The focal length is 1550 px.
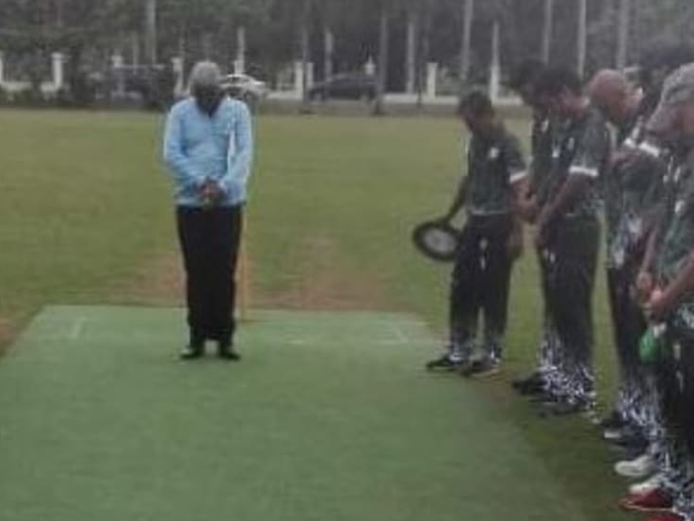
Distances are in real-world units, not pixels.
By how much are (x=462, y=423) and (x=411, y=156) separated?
2407cm

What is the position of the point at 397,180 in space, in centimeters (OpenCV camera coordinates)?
(86, -135, 2629)

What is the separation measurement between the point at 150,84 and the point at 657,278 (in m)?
50.6

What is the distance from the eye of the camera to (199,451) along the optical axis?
7.59 meters

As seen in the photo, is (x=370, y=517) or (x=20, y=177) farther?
(x=20, y=177)

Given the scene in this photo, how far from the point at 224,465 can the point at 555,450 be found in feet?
5.80

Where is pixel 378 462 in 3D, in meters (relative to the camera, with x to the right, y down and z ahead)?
(0.15, 0.98, 7.55)

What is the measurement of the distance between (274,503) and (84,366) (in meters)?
3.36

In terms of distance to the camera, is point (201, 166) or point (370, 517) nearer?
point (370, 517)

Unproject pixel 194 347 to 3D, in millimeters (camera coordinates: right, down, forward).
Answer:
(-1001, 568, 10141)

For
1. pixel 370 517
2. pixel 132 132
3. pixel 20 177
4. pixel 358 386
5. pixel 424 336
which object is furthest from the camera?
pixel 132 132

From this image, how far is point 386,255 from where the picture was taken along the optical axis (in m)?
16.5

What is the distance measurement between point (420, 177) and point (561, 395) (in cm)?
1811

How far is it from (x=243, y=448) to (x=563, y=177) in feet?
7.97

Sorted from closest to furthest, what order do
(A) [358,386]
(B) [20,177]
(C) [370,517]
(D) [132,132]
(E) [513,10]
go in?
1. (C) [370,517]
2. (A) [358,386]
3. (B) [20,177]
4. (D) [132,132]
5. (E) [513,10]

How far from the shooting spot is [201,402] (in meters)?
8.71

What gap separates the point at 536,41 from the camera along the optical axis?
68.9 m

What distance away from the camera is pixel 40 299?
13.0 m

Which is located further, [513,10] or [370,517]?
[513,10]

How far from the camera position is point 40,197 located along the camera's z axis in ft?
71.0

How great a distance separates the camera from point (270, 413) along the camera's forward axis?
8.52 m

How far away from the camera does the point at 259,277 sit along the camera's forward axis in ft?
47.9

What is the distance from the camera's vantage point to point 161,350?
1038cm
